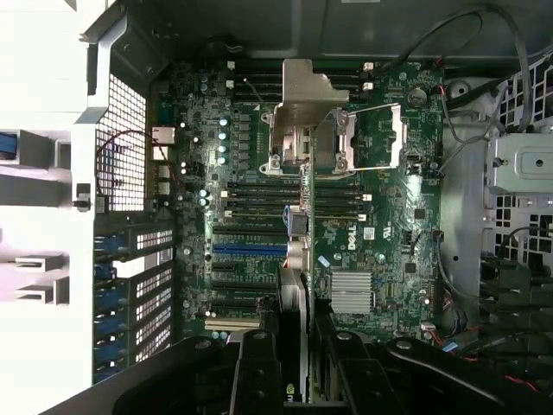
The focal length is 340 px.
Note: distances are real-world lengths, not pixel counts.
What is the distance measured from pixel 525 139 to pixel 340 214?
17.4 cm

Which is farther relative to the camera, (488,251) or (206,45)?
(488,251)

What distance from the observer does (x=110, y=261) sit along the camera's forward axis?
0.27 metres

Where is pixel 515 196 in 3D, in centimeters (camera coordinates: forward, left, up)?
(33.6, -24.0, 1.5)

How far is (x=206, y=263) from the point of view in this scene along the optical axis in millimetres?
375

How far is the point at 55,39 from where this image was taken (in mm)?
403

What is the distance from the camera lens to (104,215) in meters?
0.25

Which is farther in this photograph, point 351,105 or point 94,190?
point 351,105

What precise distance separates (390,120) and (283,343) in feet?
0.98

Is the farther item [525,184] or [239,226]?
[239,226]

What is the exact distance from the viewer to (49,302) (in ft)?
1.25

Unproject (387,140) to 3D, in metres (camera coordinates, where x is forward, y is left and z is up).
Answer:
(0.364, -0.120, 0.076)

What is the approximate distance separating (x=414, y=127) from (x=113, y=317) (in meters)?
0.34

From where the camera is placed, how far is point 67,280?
0.38m

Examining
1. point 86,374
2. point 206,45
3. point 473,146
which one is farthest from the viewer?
point 473,146

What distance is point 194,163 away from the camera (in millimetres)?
363

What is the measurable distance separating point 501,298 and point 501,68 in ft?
0.81

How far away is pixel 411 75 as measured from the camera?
14.24 inches

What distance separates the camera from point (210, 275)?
376 millimetres

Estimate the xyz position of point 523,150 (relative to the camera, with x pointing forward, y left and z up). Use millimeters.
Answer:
(279, -206, 51)

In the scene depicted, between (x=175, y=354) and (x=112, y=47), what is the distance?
0.774 ft

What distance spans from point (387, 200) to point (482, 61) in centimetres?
17.8

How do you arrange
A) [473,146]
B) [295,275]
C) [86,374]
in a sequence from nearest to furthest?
1. [295,275]
2. [86,374]
3. [473,146]
